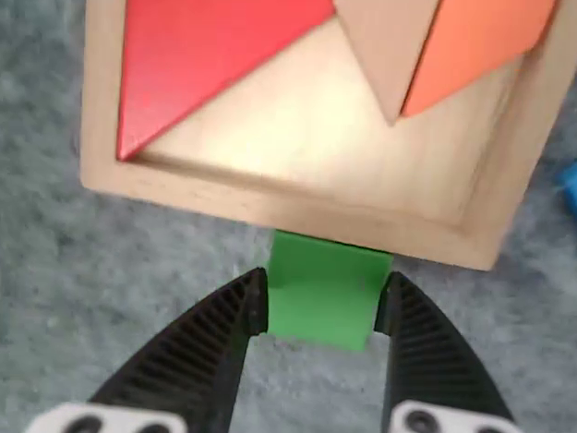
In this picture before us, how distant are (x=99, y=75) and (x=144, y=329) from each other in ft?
0.283

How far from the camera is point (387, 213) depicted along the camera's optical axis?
127mm

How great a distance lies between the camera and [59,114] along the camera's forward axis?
0.408 ft

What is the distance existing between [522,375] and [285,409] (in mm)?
86

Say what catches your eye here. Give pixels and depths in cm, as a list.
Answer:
- tan wooden triangle [383,42]: 11.0 cm
- square wooden tray [300,212]: 12.4 cm
- red triangle [209,51]: 11.3 cm

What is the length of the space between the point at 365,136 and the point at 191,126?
0.167 ft

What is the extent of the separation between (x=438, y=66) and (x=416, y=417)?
0.085 m

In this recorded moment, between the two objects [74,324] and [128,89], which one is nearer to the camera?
[128,89]

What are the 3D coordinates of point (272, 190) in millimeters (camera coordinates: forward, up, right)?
(126, 8, -5)

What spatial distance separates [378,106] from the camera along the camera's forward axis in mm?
119

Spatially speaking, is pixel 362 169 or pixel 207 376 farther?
pixel 362 169

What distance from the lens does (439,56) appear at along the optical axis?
110mm

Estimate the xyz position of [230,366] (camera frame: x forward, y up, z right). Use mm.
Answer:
(95, -34, -13)

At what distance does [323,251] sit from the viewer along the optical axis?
12.5cm

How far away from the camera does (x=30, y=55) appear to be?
4.67 inches

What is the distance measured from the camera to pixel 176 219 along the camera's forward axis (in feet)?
0.443

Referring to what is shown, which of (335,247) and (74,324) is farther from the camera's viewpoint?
(74,324)

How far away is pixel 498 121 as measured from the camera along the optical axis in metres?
0.119
